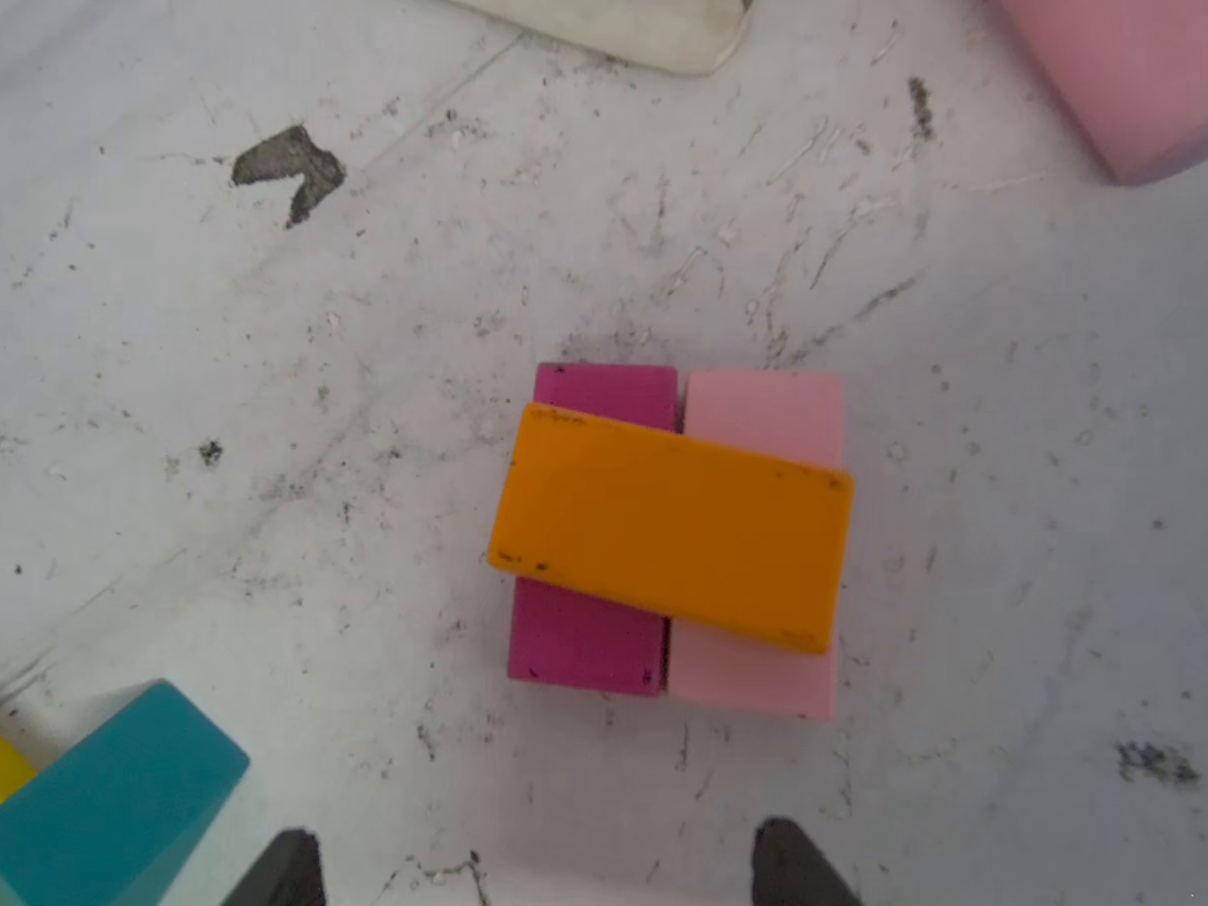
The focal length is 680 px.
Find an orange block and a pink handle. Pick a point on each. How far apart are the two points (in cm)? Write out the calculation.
Orange block: at (678, 526), depth ≈ 11.7 cm
Pink handle: at (1162, 69), depth ≈ 12.4 cm
Difference in the image plane ≈ 11.8 cm
Depth difference = 12.4 − 11.7 = 0.7 cm
Distance = √(difference in the image plane² + depth difference²) = √(11.8² + 0.7²) = 11.8 cm
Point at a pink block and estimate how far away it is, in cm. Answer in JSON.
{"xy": [753, 409], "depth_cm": 13.2}
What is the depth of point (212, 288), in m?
0.18
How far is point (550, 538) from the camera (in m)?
0.12
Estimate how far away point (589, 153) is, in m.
0.17
